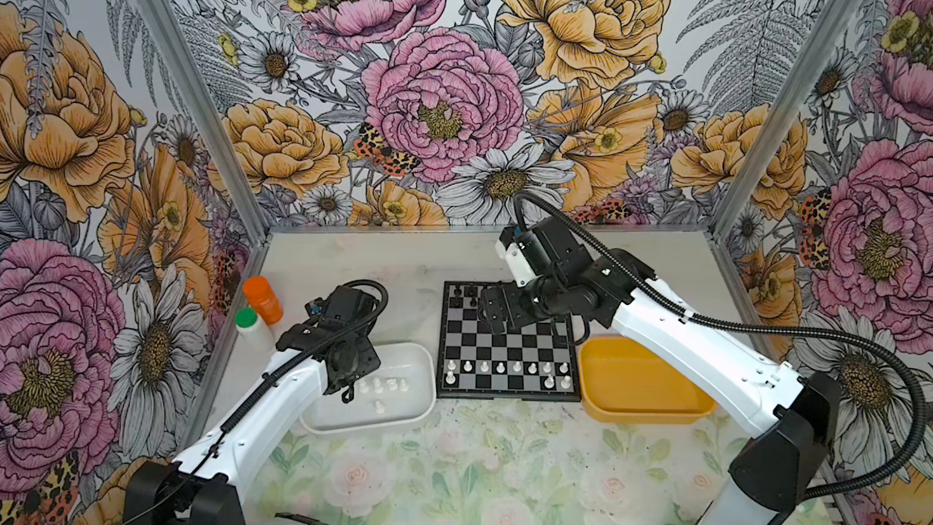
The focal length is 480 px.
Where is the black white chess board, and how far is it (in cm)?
(536, 361), 96.4 cm
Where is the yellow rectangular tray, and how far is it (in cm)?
(608, 377), 99.1 cm
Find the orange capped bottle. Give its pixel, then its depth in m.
(258, 290), 0.978 m
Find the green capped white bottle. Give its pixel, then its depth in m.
(255, 334), 0.953 m
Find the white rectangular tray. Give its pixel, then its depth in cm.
(401, 391), 94.1 cm
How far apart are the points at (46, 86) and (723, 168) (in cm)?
128.2
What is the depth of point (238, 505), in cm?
42.6
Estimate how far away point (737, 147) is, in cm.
111.6
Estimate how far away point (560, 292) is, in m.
0.586
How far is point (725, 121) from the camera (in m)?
1.059
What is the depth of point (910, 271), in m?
0.746
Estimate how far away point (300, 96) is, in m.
1.006
